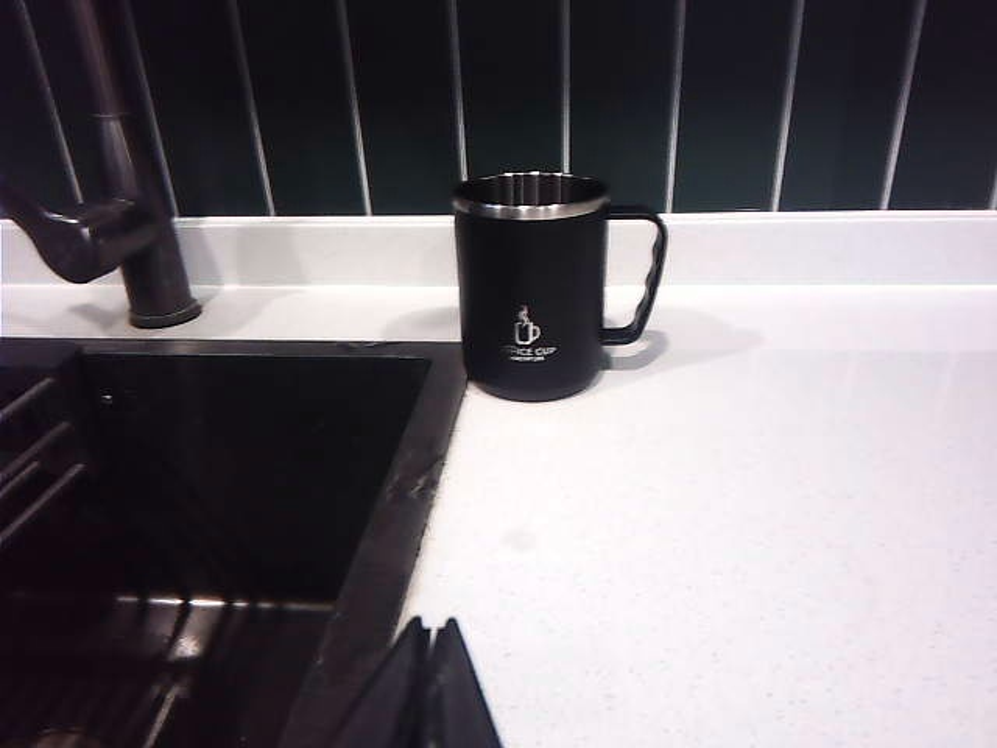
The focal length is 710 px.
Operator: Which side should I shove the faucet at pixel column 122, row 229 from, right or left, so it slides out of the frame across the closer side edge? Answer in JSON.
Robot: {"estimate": "right"}
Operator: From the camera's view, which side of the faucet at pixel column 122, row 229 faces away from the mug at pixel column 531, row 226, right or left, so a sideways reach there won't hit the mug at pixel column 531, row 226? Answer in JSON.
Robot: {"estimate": "left"}
